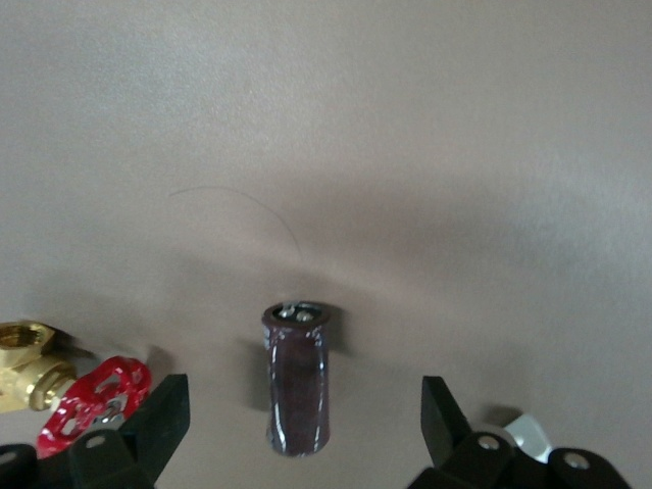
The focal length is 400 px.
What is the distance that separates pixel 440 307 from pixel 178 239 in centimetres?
12.4

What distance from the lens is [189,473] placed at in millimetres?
208

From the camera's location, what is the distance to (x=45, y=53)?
0.166 m

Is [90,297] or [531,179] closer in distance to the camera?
[531,179]

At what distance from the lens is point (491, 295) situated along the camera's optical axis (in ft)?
0.583

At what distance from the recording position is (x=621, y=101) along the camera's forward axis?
158mm

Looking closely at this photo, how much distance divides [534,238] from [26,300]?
239 millimetres

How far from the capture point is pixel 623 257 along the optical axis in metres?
0.171

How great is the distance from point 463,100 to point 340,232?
0.245 ft

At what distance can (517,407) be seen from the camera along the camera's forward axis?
0.620ft

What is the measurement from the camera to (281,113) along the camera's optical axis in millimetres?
166

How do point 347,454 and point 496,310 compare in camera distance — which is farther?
point 347,454

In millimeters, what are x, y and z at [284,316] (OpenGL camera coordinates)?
(-18, -31, -171)

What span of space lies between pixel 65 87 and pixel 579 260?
234 mm

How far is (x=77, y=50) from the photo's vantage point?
0.542 ft

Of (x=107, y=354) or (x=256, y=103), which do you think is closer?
(x=256, y=103)

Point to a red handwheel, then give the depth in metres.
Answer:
(84, 397), 0.155 metres

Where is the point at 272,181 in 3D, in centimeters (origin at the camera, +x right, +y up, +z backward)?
(-2.3, 2.7, -17.2)

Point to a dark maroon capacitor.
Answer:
(298, 382)
